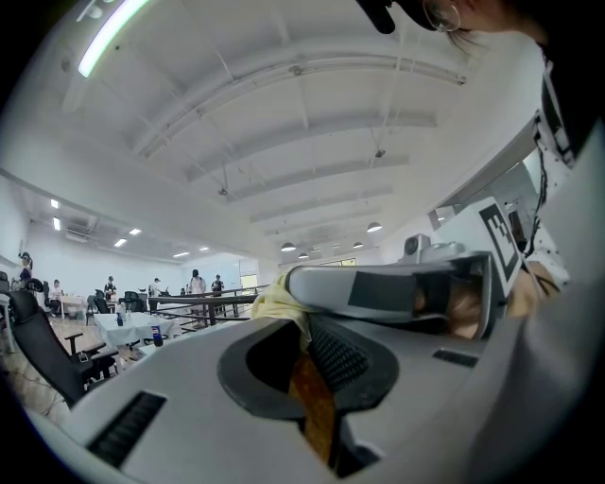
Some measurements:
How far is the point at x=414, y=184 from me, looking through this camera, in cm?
Somewhere near 325.6 centimeters.
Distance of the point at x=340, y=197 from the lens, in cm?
Looks like 470.4 centimeters.
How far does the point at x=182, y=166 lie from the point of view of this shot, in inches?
Approximately 88.6 inches.
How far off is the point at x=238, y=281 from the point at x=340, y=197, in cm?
Around 490.8 centimeters.
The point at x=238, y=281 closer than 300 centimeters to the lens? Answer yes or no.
no
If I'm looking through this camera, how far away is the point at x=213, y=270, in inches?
Depth: 203.0 inches.
